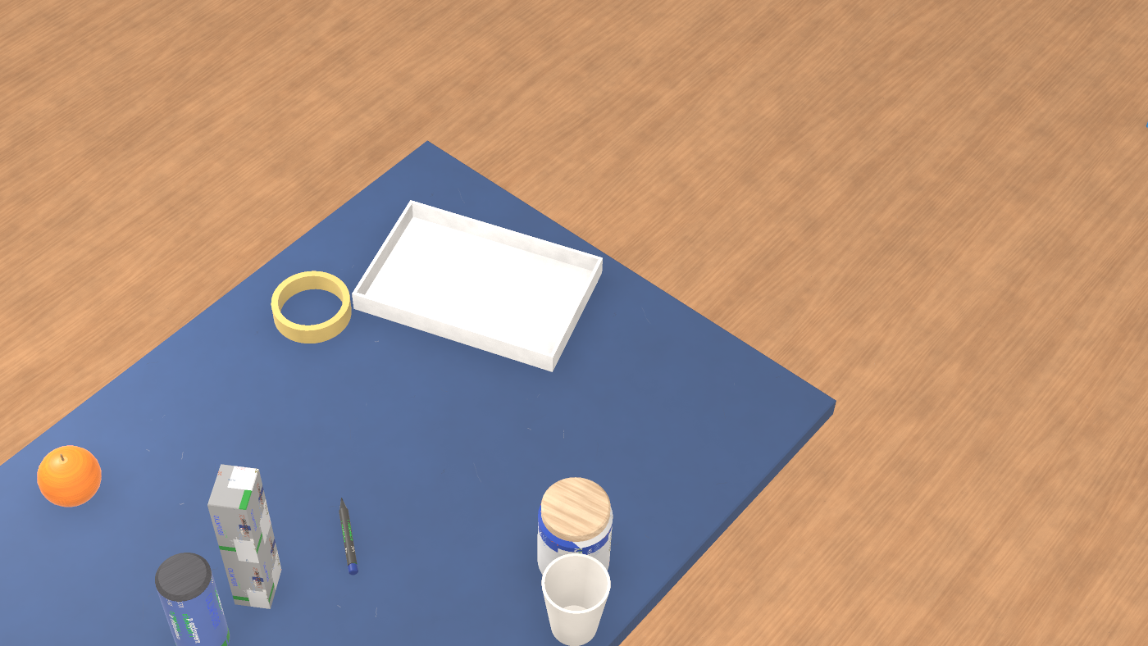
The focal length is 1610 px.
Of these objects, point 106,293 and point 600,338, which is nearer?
point 600,338

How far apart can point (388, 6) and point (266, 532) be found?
2.002m

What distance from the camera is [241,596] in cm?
164.5

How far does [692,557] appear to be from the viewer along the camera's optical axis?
5.631 feet

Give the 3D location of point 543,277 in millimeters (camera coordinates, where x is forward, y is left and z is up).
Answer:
(1950, 37, 55)

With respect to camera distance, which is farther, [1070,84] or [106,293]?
[1070,84]

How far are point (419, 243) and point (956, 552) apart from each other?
3.626 feet

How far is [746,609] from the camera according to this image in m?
2.507

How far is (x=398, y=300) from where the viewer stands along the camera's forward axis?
1.922 meters

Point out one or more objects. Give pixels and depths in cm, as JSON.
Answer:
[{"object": "can", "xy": [191, 601], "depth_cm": 152.0}, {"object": "box", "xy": [245, 535], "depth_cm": 155.0}]

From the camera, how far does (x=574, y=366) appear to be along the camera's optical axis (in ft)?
6.131

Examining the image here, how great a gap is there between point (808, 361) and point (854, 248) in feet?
0.948

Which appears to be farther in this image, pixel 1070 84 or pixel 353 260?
pixel 1070 84

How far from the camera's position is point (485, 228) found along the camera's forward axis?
1.973 m

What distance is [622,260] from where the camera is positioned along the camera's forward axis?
296.3cm

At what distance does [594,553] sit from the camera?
1628mm

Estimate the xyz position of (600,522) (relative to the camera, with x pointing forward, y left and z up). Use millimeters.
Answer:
(1605, -27, -199)

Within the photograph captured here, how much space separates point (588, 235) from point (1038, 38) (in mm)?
1112
